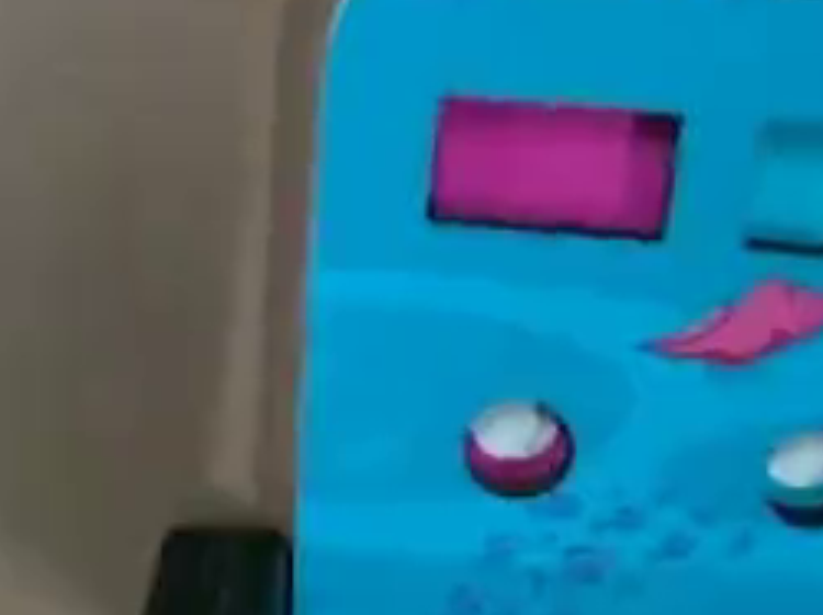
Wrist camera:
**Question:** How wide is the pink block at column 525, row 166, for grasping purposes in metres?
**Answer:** Best guess: 0.013 metres.

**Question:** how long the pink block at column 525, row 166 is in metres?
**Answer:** My estimate is 0.024 metres.

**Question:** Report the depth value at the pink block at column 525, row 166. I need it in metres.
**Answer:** It's 0.130 metres away.

